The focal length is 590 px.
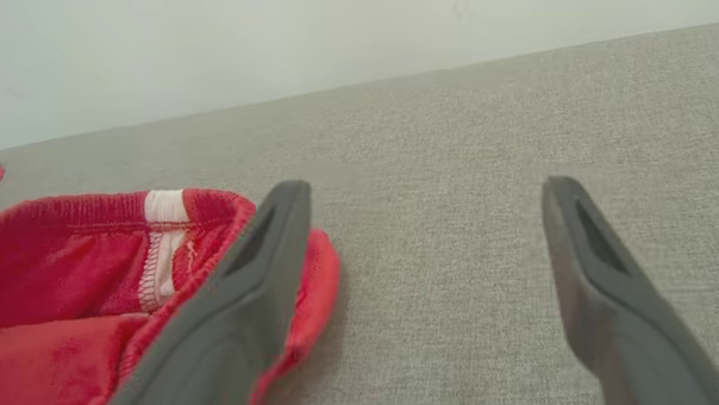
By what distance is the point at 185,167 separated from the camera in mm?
403

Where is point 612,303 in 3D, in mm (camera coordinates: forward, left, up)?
(77, -36, -14)

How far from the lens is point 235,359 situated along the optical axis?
3.25 inches

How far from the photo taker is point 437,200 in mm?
274

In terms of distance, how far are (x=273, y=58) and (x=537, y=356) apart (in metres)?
0.525

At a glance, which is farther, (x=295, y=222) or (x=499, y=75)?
(x=499, y=75)

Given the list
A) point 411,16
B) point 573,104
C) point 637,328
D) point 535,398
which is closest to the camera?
point 637,328

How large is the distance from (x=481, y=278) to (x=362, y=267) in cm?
5.5

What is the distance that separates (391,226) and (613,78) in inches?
6.66

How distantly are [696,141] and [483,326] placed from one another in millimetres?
136

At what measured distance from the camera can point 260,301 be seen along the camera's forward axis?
0.087 meters

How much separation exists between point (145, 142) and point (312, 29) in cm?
22.4

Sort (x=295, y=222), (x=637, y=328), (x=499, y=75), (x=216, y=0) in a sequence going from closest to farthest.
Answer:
1. (x=637, y=328)
2. (x=295, y=222)
3. (x=499, y=75)
4. (x=216, y=0)

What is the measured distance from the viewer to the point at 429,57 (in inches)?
23.23

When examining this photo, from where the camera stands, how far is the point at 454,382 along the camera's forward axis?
0.637 feet

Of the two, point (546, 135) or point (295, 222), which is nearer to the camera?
point (295, 222)

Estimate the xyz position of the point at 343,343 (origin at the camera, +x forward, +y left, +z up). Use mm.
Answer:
(225, 5, -53)

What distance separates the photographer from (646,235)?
21.1cm

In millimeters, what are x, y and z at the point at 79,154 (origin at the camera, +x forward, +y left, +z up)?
(505, 223, 40)

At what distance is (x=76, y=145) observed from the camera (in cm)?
53.5

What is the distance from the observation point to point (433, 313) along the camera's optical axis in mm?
220

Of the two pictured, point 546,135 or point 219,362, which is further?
point 546,135
